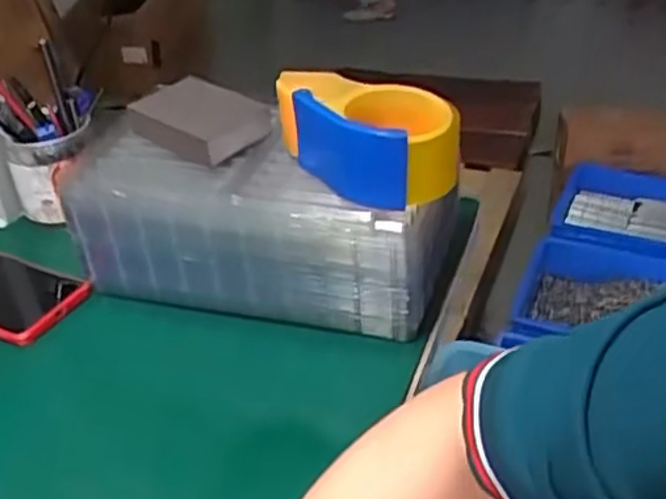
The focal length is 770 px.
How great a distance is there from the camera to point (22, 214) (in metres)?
0.715

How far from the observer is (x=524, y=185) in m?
1.935

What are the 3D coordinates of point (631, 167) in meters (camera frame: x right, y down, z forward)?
(0.692, -0.191, 1.790)

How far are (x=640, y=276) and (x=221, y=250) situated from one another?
3.873 ft

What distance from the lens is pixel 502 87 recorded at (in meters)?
2.328

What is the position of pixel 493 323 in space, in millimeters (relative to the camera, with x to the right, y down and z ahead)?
(362, 168, 1745)

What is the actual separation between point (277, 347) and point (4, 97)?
0.322 metres

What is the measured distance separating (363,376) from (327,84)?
0.211m

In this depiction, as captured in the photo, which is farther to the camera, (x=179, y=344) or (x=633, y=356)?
(x=179, y=344)

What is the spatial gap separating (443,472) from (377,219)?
0.213 metres

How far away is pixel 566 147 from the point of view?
173.3 centimetres

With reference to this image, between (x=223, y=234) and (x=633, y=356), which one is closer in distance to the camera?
(x=633, y=356)

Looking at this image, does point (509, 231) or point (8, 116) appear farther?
point (509, 231)

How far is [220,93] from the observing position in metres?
0.618

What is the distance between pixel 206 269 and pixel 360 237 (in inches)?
4.79

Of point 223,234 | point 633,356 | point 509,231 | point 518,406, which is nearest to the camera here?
point 633,356

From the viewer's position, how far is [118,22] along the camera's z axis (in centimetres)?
223.0

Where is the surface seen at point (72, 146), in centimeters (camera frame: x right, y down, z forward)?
(-22.8, -9.0, 68.3)

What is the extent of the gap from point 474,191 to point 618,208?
343mm

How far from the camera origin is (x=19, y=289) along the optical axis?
2.425 feet

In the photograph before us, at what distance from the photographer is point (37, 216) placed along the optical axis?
2.331ft

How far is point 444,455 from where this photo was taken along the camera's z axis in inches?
14.21

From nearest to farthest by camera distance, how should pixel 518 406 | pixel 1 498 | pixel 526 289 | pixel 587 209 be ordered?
pixel 518 406 < pixel 1 498 < pixel 526 289 < pixel 587 209
